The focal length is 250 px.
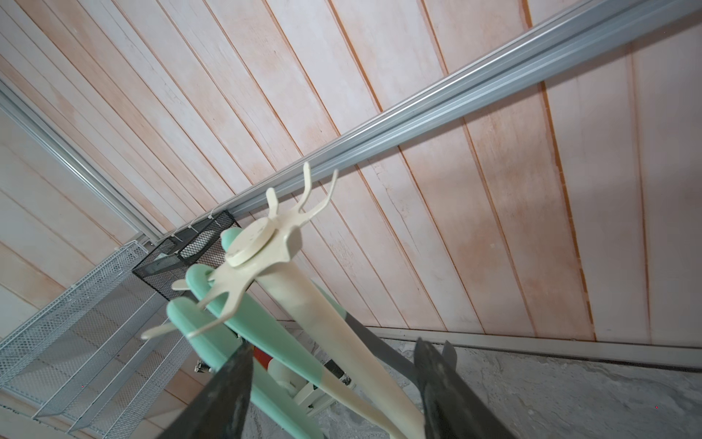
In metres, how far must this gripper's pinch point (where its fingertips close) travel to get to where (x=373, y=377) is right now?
0.053

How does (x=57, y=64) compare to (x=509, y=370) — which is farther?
(x=57, y=64)

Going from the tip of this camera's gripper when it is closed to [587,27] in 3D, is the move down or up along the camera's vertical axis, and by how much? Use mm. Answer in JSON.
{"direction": "up", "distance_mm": 168}

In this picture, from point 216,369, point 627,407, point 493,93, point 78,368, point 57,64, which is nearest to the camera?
point 216,369

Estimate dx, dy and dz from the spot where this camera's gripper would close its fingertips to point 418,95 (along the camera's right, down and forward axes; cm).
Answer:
(7.9, -16.1, 14.3)

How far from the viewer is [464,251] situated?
35.9 cm

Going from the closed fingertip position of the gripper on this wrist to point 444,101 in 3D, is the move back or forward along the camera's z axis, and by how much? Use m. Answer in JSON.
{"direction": "forward", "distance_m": 0.124}

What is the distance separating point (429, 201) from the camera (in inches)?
13.28

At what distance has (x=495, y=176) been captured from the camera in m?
0.280

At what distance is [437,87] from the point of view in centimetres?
21.9

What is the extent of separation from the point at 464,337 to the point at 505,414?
0.115 m

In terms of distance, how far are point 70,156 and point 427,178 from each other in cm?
89.5

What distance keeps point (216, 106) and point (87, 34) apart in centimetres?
26.4

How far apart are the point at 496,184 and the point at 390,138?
13.9 cm

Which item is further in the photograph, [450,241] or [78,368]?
[78,368]

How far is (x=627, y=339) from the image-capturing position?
31.4 centimetres

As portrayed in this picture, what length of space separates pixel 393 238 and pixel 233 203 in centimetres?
29.8

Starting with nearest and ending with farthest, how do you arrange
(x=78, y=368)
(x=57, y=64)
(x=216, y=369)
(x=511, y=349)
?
1. (x=216, y=369)
2. (x=511, y=349)
3. (x=57, y=64)
4. (x=78, y=368)

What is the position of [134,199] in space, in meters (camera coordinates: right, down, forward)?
(-0.578, -0.045, 0.701)

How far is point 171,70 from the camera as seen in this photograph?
0.385 m

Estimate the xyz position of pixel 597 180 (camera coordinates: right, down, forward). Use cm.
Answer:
(25.3, -3.2, 23.8)

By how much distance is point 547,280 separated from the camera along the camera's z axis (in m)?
0.322

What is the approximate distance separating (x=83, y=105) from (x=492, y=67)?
77.3 cm

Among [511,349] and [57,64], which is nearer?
[511,349]

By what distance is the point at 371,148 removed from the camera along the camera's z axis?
27.3cm

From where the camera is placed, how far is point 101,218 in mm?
686

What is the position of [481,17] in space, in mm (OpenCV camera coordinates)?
(123, -157, 206)
